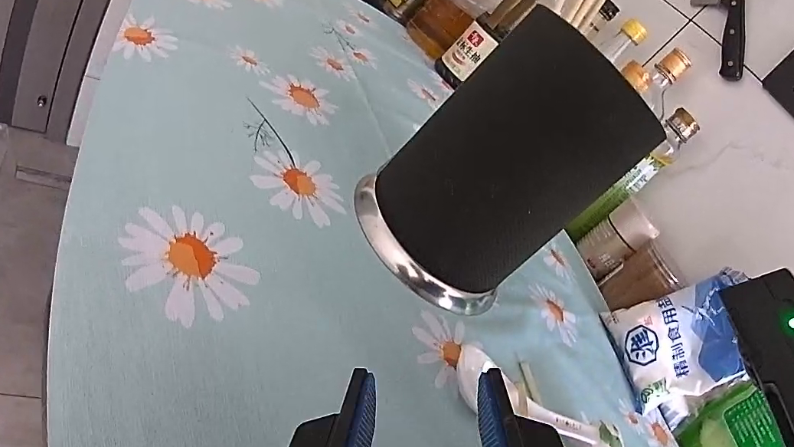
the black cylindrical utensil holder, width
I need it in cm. about 9.7 centimetres
